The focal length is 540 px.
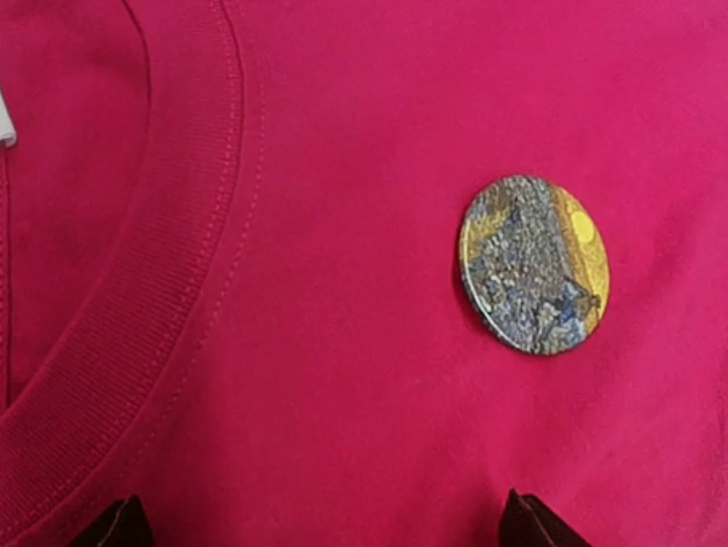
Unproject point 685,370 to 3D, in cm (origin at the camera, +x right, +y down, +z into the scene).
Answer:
(8.8, 2.7, 12.9)

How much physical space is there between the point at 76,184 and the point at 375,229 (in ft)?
0.21

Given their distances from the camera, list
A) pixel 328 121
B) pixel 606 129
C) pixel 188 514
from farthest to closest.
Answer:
pixel 606 129 > pixel 328 121 > pixel 188 514

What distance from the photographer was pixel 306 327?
0.11 m

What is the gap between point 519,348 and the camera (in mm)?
115

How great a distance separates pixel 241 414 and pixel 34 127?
7.6cm

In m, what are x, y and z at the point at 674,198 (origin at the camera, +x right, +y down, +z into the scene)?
(0.091, -0.021, 0.140)

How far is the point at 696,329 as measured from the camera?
13.2 cm

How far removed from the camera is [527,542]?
8.4cm

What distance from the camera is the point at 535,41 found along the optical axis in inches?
5.44

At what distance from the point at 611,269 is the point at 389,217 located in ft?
0.20

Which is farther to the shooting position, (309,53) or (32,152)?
(309,53)

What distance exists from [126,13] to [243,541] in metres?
0.12

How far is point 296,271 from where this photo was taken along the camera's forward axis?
10.8 centimetres

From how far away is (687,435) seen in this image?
0.13m

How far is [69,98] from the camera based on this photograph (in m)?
0.10

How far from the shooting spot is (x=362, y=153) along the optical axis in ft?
0.38

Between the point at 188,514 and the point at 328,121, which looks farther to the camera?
the point at 328,121

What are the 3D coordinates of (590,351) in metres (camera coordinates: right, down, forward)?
(0.055, 0.019, 0.123)

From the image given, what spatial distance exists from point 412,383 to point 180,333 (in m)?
0.05

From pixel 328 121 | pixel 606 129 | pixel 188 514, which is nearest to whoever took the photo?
pixel 188 514

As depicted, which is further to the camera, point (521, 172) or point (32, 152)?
point (521, 172)

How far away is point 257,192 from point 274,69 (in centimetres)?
3.0
